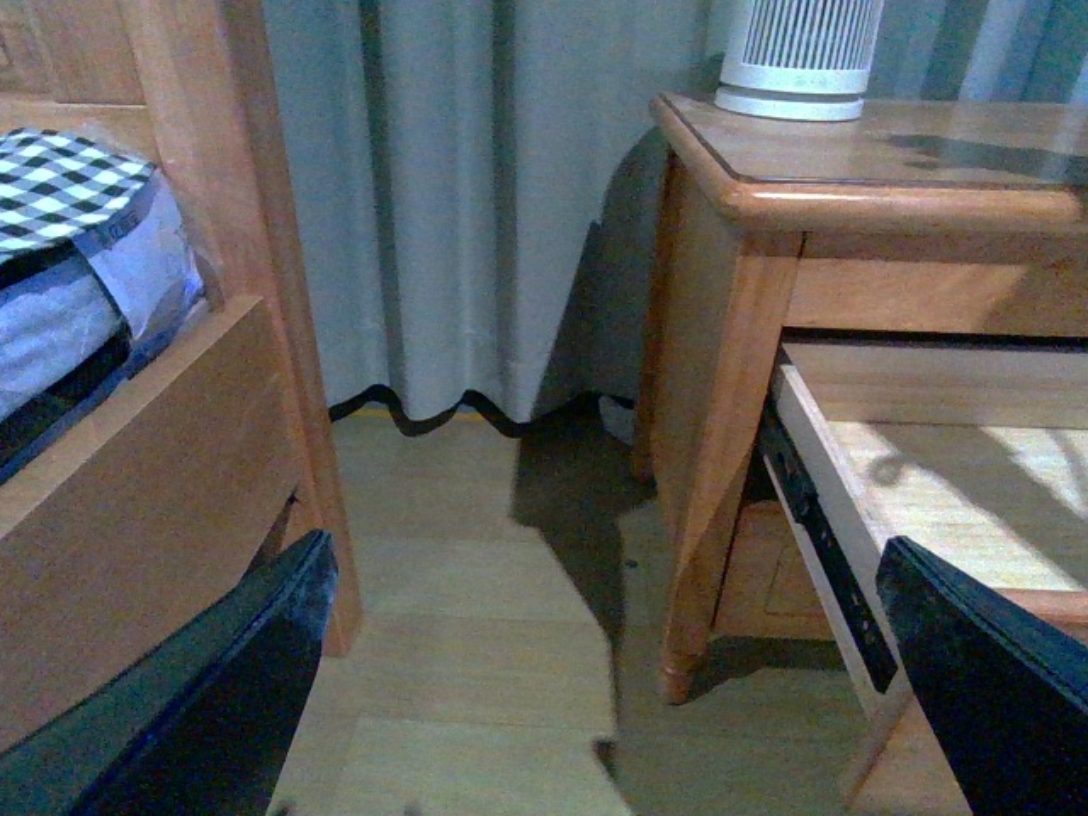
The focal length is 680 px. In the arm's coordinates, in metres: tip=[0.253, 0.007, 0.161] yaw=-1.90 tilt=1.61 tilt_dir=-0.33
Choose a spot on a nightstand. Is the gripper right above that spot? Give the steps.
Nightstand: pixel (748, 189)
Going straight down, the gripper lands: below the image
Error right in the image ~ 0.106 m
Error up in the image ~ 0.311 m
Image right, in the arm's axes = (cos(yaw), sin(yaw)) = (cos(-1.90), sin(-1.90)) = (-0.323, -0.946)
Image up, in the arm's axes = (-sin(yaw), cos(yaw)) = (0.946, -0.323)
Move = error right * image right + error up * image up = 0.106 * (-0.323, -0.946) + 0.311 * (0.946, -0.323) = (0.260, -0.201) m
Target = tip + move = (0.253, 0.007) + (0.260, -0.201) = (0.513, -0.194) m
Length of the move = sqrt(0.260**2 + (-0.201)**2) = 0.329 m
Lined up (within 0.02 m)? 0.329 >= 0.02, so no
